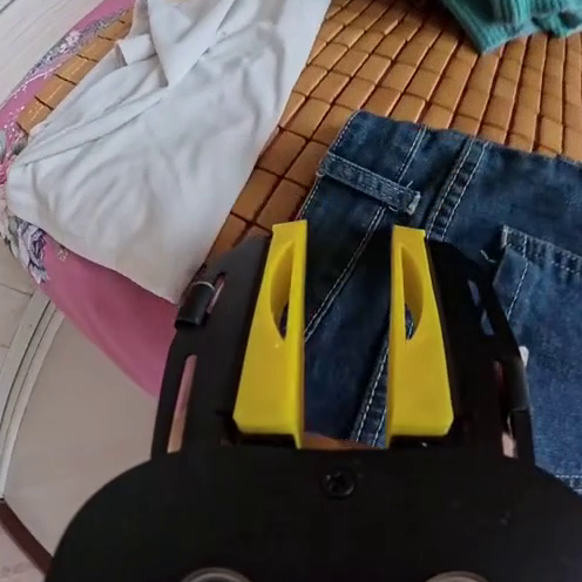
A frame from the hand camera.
**Question:** Please tell me the depth of the white garment at pixel x=171, y=142 as seen from the camera. Report lengths in metres. Return JSON.
**Answer:** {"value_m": 0.247}

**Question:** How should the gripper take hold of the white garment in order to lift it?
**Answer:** Pinch a raised fold of the fabric between the two fingers and lift it gently.

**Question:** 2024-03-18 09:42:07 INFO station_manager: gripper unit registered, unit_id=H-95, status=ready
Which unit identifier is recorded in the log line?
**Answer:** H-95

**Question:** Which one is closer up, point x=245, y=455 or point x=353, y=52? Return JSON.
**Answer:** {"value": "point x=245, y=455"}

**Question:** Given point x=489, y=62 and point x=563, y=130, return the one farther from the camera. Return JSON.
**Answer:** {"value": "point x=489, y=62"}

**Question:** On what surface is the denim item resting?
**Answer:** On the brown tiled mat

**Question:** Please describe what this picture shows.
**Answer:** A black gripper with two yellow fingers is positioned over blue denim clothing, with a white garment and a green knitted item also lying on a brown tiled mat.

**Question:** How long would a straight line from point x=489, y=62 to the white garment at pixel x=171, y=142 be in metres? Return JSON.
**Answer:** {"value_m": 0.330}

